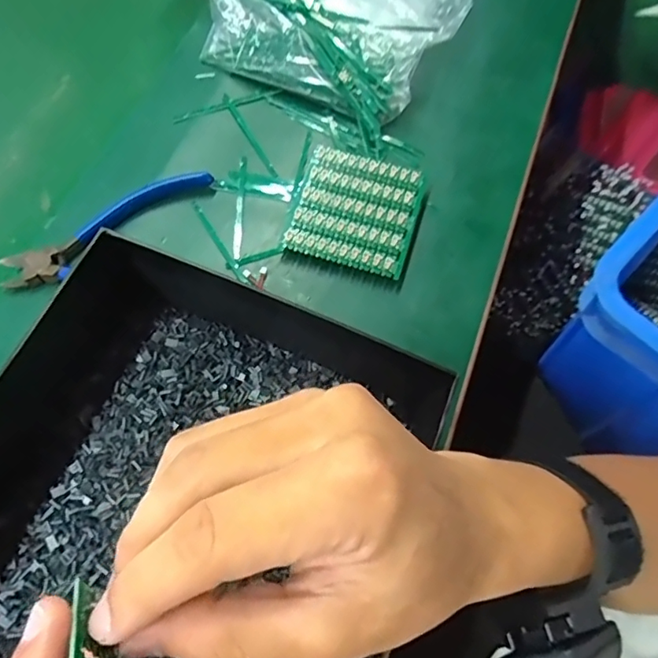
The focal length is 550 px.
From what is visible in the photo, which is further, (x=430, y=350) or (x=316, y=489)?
(x=430, y=350)

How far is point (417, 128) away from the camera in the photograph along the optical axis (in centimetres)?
41.9

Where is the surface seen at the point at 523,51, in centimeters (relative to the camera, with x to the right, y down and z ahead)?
(16.2, -23.2, 45.8)

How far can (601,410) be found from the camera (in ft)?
1.692

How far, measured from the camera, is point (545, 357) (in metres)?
0.532

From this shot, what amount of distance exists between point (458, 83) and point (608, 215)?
35.3cm

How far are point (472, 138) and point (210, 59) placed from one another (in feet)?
0.718

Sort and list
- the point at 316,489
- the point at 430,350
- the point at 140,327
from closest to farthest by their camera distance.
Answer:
the point at 316,489 → the point at 140,327 → the point at 430,350

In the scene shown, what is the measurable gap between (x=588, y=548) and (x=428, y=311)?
0.596 ft

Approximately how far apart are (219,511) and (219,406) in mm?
151

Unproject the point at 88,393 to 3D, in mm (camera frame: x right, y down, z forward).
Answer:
(-123, 33, 280)

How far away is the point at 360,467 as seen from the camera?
133mm

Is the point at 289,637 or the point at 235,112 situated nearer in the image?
the point at 289,637

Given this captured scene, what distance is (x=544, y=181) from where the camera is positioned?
78.7 cm

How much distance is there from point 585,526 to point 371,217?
23.3 centimetres

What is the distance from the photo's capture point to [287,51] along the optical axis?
417 mm

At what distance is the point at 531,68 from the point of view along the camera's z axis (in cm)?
45.0

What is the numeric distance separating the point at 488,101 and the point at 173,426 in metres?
0.353

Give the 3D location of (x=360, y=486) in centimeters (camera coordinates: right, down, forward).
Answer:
(0.7, 3.8, 13.2)

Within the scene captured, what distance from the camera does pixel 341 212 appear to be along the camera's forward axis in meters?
0.373

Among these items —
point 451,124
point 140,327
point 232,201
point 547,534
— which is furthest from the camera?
point 451,124

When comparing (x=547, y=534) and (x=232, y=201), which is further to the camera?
(x=232, y=201)

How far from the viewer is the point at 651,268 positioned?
0.639 meters
